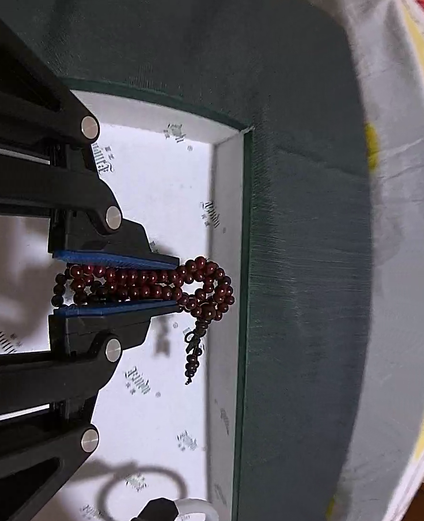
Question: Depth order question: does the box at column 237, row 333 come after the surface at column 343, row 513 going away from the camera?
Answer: no

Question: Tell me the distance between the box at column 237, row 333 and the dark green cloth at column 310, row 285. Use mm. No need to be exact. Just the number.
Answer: 121

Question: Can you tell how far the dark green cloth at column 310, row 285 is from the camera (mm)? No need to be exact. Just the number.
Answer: 254

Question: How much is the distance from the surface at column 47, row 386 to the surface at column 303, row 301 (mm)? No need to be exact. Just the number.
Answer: 230

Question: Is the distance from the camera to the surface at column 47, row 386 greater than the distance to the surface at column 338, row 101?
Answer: no

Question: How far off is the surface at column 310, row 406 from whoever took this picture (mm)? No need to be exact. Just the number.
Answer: 262

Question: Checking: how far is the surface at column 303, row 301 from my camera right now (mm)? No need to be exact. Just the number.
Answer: 250

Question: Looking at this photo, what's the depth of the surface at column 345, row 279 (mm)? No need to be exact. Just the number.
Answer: 284

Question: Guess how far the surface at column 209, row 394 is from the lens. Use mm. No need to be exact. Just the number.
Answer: 176

